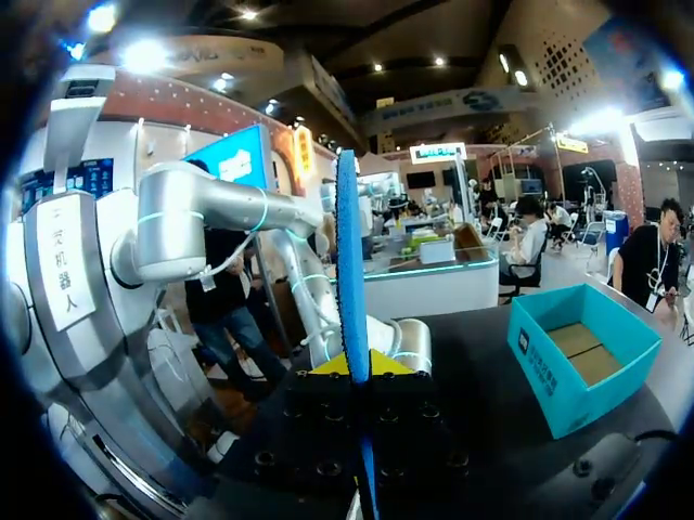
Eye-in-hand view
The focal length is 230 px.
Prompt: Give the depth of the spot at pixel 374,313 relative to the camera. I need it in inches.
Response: Roughly 54.3 inches from the viewpoint.

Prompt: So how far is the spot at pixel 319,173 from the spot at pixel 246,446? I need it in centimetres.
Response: Somewhere around 600.5 centimetres.

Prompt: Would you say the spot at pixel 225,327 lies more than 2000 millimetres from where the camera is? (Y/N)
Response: N

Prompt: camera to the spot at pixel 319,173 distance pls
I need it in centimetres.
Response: About 556.1 centimetres from the camera.

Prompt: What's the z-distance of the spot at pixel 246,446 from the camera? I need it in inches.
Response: Approximately 12.9 inches.

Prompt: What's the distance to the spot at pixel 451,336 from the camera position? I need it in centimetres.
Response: Its depth is about 65.4 centimetres.

